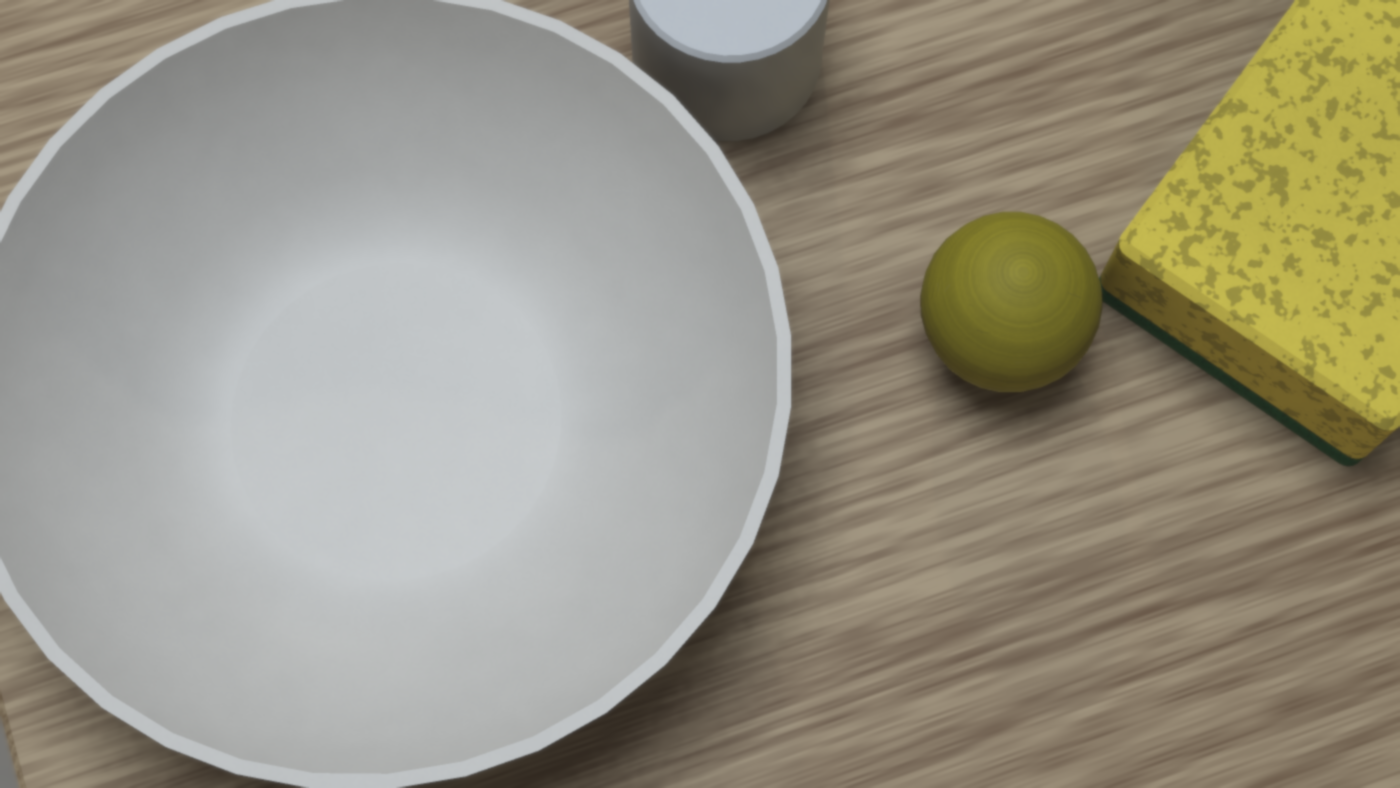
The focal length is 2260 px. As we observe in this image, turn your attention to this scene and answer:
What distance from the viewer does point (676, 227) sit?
502 mm

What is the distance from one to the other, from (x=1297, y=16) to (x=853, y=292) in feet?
0.385

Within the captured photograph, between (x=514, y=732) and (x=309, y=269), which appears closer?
(x=514, y=732)

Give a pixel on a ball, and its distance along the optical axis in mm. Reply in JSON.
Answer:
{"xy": [1011, 301], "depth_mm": 484}

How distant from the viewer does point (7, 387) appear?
0.483 metres

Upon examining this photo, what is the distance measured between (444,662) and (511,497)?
0.136ft

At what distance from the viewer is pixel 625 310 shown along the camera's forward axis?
513mm

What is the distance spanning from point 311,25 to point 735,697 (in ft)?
0.576

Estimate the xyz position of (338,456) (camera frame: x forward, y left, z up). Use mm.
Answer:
(510, 81, -14)

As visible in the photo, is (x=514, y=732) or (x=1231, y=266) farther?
(x=1231, y=266)

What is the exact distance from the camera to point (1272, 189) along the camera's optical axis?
1.632 ft

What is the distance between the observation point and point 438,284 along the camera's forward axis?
52.1 centimetres

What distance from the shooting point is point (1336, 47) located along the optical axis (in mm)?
507

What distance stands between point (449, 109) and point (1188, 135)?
0.174m

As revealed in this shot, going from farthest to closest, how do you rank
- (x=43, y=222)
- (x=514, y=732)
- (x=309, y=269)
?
(x=309, y=269), (x=43, y=222), (x=514, y=732)

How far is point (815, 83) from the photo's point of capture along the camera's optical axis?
1.763 feet

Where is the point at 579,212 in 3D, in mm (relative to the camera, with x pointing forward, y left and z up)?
(515, 27, 41)

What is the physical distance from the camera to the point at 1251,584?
506mm
